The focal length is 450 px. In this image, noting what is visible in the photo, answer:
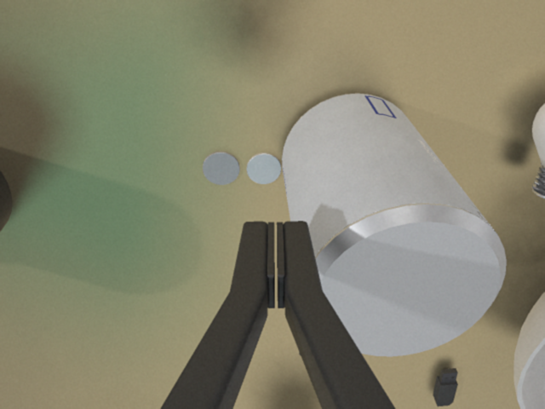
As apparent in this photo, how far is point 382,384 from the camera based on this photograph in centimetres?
37.5

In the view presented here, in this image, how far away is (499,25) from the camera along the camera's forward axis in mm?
220

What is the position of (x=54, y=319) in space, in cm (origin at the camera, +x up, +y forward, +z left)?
(-7.9, 31.2, 15.0)

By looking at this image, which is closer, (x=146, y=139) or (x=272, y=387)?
(x=146, y=139)

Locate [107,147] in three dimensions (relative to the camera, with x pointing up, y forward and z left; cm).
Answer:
(3.0, 24.4, 8.8)

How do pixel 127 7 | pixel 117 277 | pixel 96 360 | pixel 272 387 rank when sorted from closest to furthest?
pixel 127 7 → pixel 117 277 → pixel 96 360 → pixel 272 387

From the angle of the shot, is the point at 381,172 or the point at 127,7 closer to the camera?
the point at 381,172

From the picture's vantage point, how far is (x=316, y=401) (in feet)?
1.256

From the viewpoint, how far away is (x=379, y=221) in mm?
146

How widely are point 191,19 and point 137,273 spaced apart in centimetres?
16.3

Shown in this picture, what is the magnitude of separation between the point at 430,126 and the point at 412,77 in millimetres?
31

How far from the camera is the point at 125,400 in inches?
14.45

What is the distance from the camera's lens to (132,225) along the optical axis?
0.894 feet

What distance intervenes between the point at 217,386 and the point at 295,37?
173mm

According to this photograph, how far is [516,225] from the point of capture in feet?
0.949

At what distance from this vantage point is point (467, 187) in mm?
271

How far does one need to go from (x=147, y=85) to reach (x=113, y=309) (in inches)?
6.39
